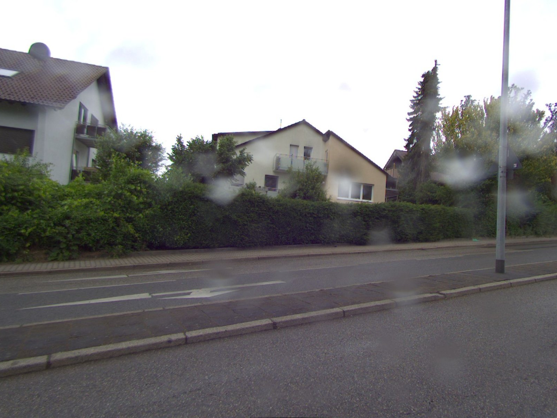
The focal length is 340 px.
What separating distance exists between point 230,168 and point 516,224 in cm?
2324

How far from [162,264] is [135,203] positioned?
122 inches

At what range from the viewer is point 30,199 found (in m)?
12.1

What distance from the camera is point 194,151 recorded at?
24.2m

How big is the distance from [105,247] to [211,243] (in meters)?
3.93

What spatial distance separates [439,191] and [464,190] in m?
1.71

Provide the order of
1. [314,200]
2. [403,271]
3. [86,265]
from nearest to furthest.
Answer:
1. [403,271]
2. [86,265]
3. [314,200]

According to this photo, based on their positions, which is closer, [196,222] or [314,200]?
[196,222]

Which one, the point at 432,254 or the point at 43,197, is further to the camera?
the point at 432,254

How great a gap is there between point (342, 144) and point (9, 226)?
23.3 meters

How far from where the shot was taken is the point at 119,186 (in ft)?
42.6

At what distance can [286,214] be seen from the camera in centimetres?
1604

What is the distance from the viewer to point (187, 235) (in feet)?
45.4

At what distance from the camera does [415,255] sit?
1337cm

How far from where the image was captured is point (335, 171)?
28.7m

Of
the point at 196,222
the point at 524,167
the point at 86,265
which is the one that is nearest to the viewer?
the point at 86,265

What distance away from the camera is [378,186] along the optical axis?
96.4ft

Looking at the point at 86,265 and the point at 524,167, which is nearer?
the point at 86,265

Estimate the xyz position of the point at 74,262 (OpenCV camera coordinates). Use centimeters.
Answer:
(-630, 159, 1081)

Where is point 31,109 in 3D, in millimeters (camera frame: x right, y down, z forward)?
(-13176, -5077, 18790)

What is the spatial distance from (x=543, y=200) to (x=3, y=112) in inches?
1649

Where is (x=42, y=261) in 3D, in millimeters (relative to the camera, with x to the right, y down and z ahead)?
(-7353, 1580, 10937)

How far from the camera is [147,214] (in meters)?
13.0
